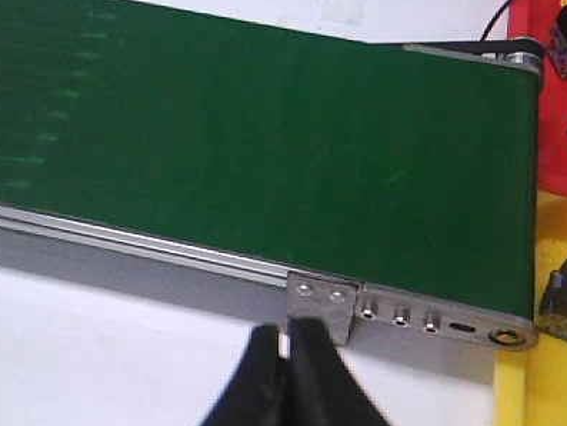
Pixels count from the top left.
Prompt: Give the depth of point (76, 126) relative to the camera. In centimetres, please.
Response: 35.6 centimetres.

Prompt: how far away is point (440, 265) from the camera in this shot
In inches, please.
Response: 12.7 inches.

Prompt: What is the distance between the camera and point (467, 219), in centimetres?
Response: 33.5 centimetres.

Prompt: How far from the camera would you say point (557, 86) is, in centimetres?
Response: 47.1 centimetres.

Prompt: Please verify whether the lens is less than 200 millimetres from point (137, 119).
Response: No.

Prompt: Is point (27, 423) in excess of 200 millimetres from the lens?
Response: Yes.

